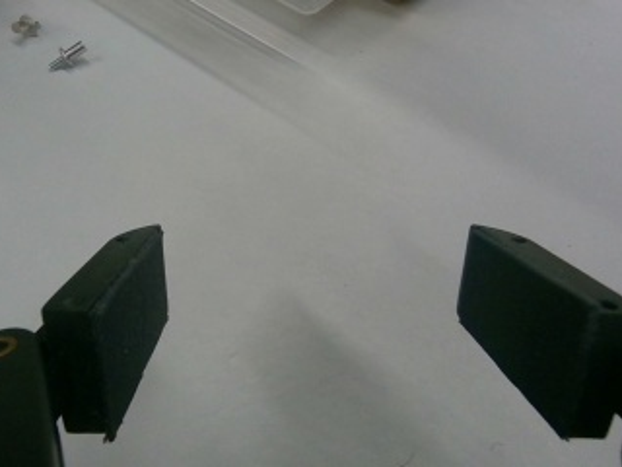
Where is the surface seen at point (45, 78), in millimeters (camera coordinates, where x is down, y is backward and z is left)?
(-71, -182, 121)

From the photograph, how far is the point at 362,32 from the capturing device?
0.23 m

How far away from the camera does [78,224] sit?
0.15m

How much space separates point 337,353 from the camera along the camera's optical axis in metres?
0.14

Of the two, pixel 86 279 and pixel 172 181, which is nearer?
pixel 86 279

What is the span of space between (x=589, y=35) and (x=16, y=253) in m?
0.32

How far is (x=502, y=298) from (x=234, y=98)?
14.9 cm

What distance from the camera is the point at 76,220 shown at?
5.86 inches

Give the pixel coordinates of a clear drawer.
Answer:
(304,10)

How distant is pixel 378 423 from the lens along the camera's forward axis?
0.13m

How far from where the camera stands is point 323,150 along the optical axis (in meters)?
0.18

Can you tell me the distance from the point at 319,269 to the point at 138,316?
0.08 metres

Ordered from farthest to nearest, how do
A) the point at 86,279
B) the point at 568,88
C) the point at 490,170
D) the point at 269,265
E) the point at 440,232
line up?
the point at 568,88
the point at 490,170
the point at 440,232
the point at 269,265
the point at 86,279

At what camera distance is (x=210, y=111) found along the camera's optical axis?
0.612 ft

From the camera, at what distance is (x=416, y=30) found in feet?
0.79

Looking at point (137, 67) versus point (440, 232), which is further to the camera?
point (137, 67)

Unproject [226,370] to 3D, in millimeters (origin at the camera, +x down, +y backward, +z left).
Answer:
(43, -131, 27)

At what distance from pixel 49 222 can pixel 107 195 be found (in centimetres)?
2.3
